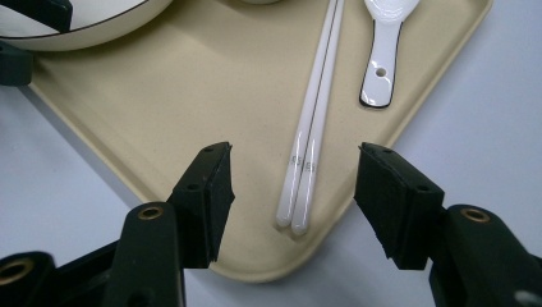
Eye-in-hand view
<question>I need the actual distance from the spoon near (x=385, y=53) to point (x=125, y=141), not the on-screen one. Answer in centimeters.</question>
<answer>I'd say 19.0 centimeters.</answer>
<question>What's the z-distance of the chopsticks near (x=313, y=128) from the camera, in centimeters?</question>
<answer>I'd estimate 18.0 centimeters.</answer>
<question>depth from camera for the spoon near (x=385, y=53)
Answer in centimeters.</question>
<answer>Around 19.3 centimeters.</answer>
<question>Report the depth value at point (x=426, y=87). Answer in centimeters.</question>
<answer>The depth is 18.3 centimeters.</answer>
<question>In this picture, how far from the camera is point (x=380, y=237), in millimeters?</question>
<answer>It's 89 millimeters away.</answer>
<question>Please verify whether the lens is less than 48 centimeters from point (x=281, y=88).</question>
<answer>yep</answer>
